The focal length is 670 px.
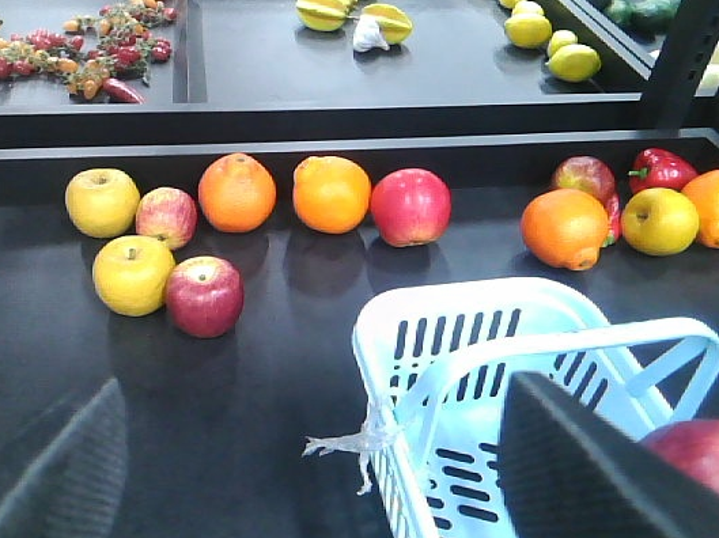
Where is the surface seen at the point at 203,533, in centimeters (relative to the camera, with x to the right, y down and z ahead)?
(-12.1, 20.5, 52.2)

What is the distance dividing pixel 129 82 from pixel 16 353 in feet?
1.899

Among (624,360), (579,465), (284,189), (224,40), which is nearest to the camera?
(579,465)

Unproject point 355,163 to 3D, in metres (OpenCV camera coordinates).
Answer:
(-0.005, -0.134, 0.852)

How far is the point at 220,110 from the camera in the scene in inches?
34.67

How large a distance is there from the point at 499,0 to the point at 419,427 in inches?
48.11

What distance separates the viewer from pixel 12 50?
104.4 cm

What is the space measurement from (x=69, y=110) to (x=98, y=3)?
0.551 meters

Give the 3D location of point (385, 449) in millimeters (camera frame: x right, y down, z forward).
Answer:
(17, 121, 457)

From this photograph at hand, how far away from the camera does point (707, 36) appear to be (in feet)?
2.846

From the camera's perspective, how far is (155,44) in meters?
1.127

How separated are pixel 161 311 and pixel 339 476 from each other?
258 mm

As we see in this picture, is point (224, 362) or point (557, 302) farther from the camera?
point (224, 362)

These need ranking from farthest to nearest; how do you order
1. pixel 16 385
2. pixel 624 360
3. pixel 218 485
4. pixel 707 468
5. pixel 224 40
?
pixel 224 40 > pixel 16 385 > pixel 218 485 > pixel 624 360 > pixel 707 468

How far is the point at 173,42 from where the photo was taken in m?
1.185

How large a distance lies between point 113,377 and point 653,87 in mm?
800

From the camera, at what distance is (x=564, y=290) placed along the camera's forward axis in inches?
21.81

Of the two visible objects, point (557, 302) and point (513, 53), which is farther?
point (513, 53)

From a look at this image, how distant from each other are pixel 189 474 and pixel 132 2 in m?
0.997

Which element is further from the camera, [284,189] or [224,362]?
[284,189]

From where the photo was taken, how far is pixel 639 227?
0.811 meters

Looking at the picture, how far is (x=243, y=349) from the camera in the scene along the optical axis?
664mm

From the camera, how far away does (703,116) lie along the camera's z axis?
1045 mm
